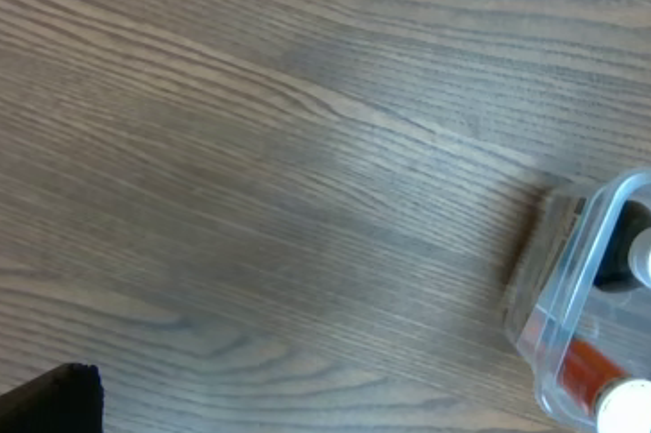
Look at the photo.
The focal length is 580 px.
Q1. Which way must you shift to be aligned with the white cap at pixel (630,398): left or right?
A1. Right, as far as I can tell.

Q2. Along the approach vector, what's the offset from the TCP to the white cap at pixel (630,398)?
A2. 4.2 in.

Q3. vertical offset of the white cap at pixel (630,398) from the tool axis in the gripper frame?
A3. Go 4.3 in down.

